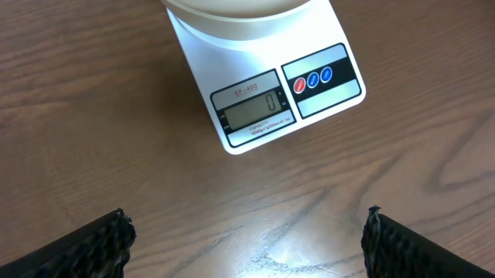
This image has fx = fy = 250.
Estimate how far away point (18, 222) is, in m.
0.230
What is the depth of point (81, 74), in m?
0.247
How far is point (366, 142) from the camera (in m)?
0.256
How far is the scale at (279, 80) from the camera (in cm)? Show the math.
Real size ≈ 15.0 cm
Edges: (197, 85), (340, 25)
Apparent size = √((340 − 197)² + (85 − 25)²) = 155 px
Distance = focal length × real size / apparent size = 250 × 15.0 / 155 = 24.2 cm
